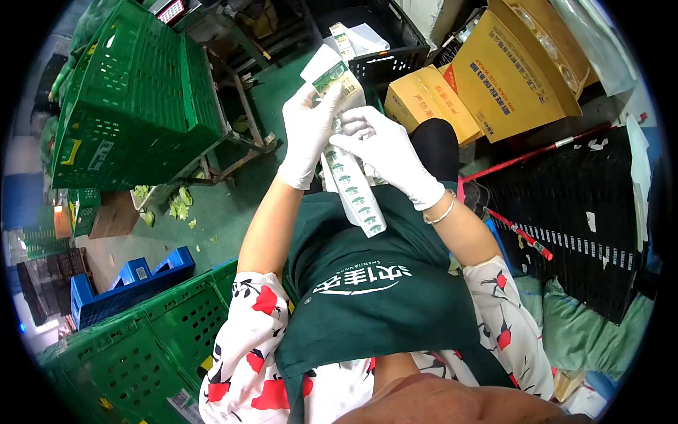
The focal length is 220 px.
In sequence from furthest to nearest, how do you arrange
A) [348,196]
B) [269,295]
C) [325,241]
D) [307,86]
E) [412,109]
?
[412,109] > [325,241] > [348,196] > [269,295] > [307,86]

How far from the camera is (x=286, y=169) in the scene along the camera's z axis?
288 mm

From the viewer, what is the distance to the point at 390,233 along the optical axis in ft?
1.497

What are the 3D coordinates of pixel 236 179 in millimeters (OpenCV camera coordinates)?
(-603, -193, 1236)

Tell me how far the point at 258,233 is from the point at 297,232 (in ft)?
0.854

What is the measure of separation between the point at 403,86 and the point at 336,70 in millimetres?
587

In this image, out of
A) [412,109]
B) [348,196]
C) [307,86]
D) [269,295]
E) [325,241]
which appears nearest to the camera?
[307,86]

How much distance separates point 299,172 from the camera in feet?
0.921

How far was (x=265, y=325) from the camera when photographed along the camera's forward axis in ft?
0.731

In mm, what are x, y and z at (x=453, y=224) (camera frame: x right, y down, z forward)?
(171, 20, 280)

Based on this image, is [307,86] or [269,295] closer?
[307,86]

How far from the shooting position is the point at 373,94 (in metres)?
0.926

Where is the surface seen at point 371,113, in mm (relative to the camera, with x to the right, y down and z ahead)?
(48, -127, 262)

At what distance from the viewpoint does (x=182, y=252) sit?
50.65 inches

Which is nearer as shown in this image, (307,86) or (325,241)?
(307,86)

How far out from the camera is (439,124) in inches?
18.65

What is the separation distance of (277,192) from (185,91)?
61.6cm

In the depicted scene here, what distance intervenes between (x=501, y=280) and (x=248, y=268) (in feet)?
1.320

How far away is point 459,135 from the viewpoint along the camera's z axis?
682mm

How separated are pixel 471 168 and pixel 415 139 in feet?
2.373

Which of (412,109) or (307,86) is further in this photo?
(412,109)

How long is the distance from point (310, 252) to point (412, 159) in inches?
14.26

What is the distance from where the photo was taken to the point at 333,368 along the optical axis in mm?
178
